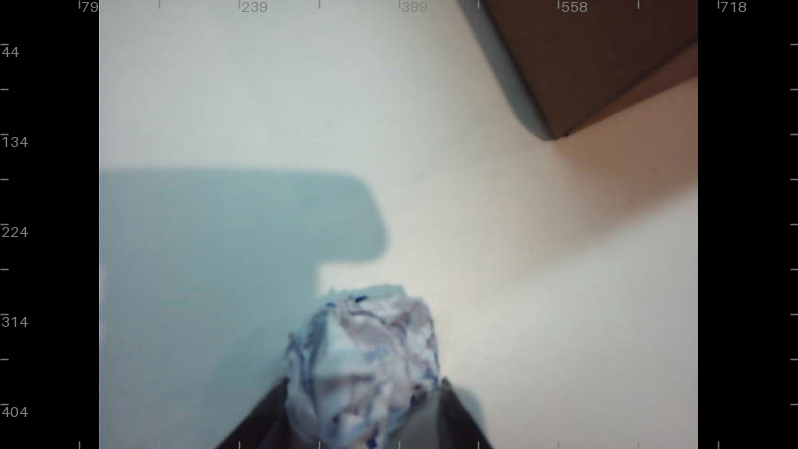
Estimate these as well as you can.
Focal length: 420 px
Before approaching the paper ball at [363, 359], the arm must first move 0 millimetres to the left and 7 millimetres up.
